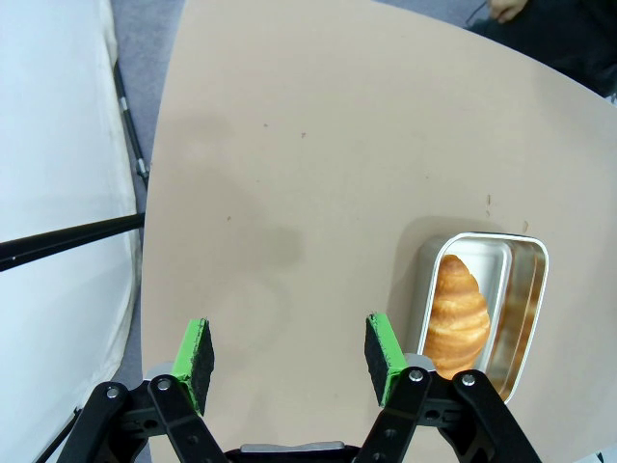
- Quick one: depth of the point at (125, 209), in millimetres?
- 1200 mm from the camera.
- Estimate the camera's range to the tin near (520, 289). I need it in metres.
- Estimated at 0.306 m.
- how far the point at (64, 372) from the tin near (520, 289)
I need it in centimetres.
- Somewhere around 136.2 cm.
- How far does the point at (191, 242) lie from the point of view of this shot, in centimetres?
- Close to 30.4 cm.
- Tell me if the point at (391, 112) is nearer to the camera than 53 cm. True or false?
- true
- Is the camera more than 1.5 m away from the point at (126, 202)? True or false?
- false
